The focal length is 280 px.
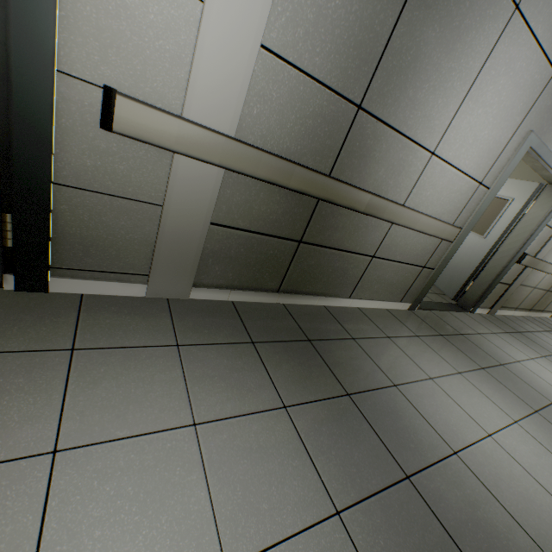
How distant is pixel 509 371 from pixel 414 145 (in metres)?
2.70

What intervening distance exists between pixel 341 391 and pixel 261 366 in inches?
21.8

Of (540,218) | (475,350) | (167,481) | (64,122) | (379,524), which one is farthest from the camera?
(540,218)

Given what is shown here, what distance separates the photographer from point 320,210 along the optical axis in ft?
7.08

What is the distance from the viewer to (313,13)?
1.45 m

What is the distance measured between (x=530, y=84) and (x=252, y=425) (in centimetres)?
348

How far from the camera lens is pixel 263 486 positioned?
3.71 ft

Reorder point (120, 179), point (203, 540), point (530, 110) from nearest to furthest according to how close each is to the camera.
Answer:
point (203, 540) < point (120, 179) < point (530, 110)

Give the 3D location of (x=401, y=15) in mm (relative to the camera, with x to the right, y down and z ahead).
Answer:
(745, -1548, 1638)

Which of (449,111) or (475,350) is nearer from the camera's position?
(449,111)

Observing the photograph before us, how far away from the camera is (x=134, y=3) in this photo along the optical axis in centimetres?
116

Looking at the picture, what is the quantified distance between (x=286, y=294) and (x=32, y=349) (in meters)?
1.72

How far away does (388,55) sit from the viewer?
173cm

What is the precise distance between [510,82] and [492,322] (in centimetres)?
365

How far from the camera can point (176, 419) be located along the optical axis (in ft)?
4.07

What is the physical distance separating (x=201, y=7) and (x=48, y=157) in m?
0.98

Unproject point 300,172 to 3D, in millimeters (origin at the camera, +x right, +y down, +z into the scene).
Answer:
(165, -690, 1848)

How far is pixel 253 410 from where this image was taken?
142 cm

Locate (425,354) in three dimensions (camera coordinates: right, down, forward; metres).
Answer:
(1.44, 0.76, 2.66)

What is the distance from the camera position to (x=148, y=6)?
1.18 m

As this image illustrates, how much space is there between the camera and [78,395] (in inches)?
46.3

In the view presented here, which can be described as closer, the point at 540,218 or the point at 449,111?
the point at 449,111

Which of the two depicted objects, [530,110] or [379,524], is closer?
[379,524]
